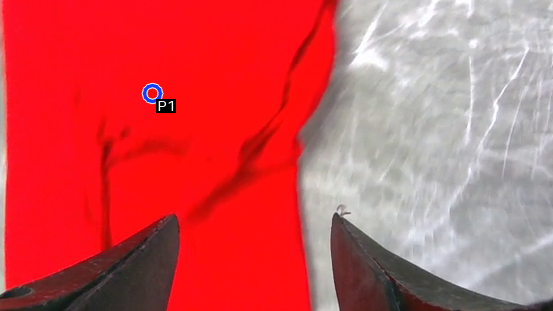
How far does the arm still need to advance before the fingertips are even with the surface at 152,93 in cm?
14.2 cm
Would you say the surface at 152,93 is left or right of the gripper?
left
